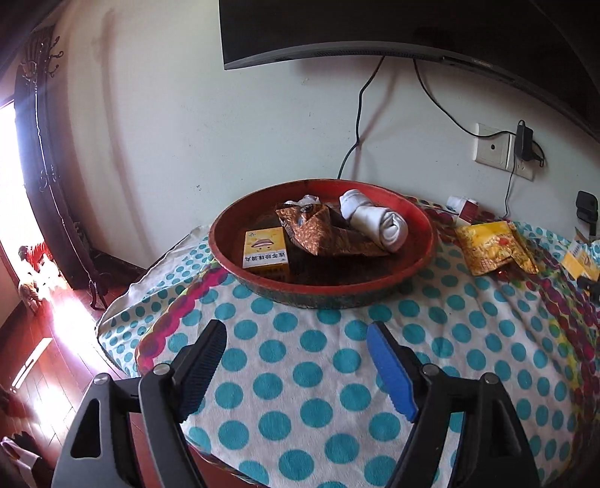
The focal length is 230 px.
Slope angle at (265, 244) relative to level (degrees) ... 2°
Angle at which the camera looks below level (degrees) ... 33°
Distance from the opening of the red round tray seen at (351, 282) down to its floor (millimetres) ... 38 mm
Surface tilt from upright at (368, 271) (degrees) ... 89°
